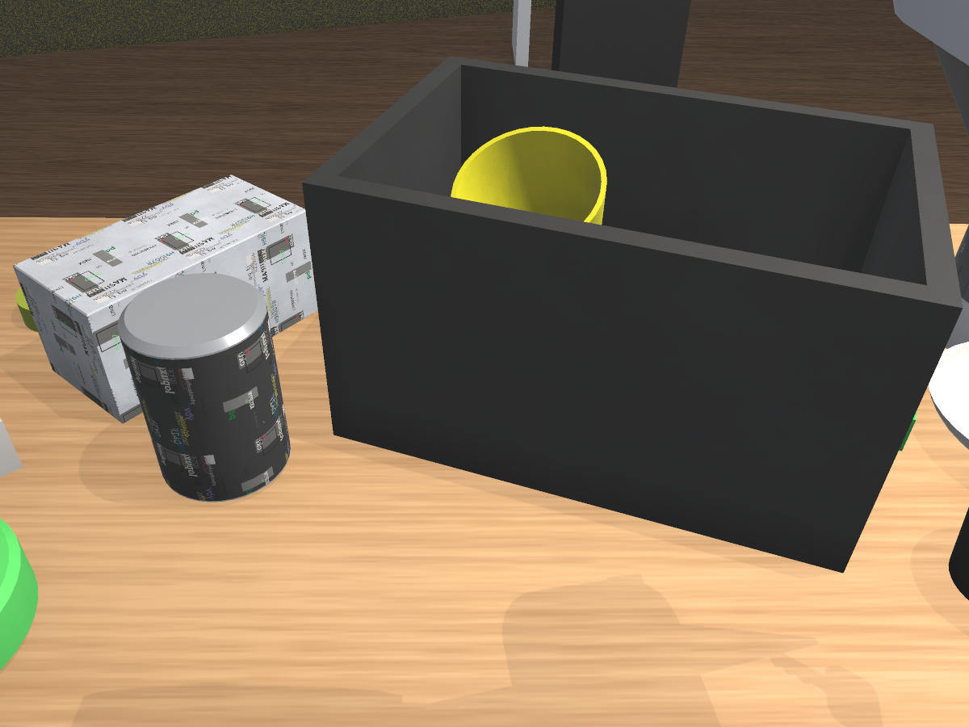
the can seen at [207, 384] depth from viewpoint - 42.2cm
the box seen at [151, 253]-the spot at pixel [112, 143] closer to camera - The box seen at [151, 253]
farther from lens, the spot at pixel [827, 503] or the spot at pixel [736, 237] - The spot at pixel [736, 237]
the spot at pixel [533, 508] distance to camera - 47.8cm
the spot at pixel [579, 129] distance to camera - 55.1cm
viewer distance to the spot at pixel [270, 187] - 209.2cm
